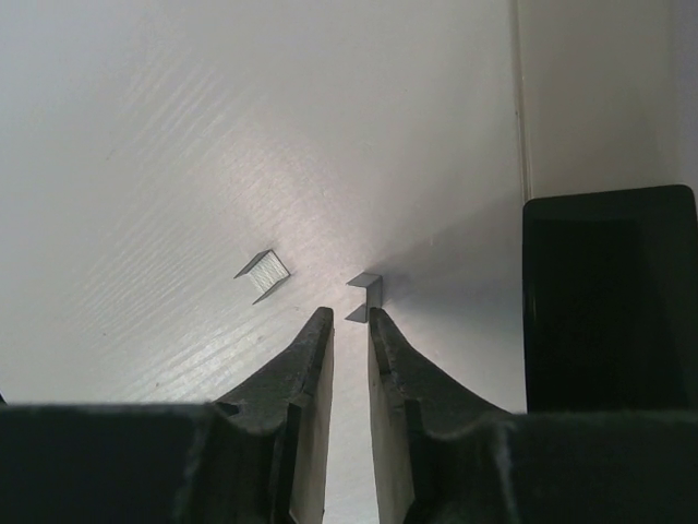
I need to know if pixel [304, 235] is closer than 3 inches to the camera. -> no
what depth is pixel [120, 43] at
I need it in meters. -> 0.181
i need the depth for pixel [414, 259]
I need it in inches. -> 5.9
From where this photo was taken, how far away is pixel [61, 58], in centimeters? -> 19.6
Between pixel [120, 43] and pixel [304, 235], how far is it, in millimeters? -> 105
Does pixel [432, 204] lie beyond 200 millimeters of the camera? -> no
